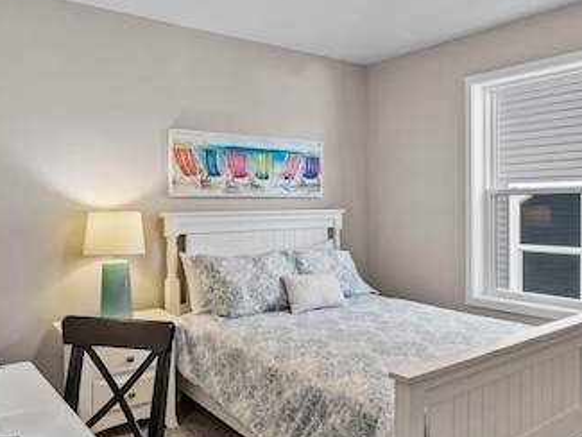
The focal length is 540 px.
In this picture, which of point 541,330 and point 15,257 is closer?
point 541,330

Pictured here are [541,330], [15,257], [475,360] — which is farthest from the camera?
[15,257]

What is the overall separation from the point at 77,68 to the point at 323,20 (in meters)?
1.55

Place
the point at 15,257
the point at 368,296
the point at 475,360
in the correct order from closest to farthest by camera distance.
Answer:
1. the point at 475,360
2. the point at 15,257
3. the point at 368,296

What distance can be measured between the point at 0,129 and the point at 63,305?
3.47ft

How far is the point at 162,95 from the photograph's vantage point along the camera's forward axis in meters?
3.58

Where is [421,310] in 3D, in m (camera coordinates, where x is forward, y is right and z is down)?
(3.33, 0.83, 0.58)

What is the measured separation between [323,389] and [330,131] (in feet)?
8.61

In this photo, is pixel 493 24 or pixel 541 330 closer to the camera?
pixel 541 330

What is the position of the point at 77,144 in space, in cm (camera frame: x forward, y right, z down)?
(329, -127, -45)

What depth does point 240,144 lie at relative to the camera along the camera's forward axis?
388 centimetres

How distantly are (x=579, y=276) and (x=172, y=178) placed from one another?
8.86ft

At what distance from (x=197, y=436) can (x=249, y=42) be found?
2.68 meters

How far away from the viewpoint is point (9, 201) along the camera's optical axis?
3098 millimetres

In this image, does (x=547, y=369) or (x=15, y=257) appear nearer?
(x=547, y=369)

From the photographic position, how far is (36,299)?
318 centimetres

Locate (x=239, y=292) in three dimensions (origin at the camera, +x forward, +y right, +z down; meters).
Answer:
(3.26, -0.30, 0.45)

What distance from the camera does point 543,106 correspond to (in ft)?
11.2

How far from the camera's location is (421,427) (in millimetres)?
1813

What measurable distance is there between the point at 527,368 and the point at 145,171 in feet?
8.28

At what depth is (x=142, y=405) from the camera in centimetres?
310

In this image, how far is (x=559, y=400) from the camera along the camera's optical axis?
242 cm

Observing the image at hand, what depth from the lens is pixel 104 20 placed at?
3.36 m
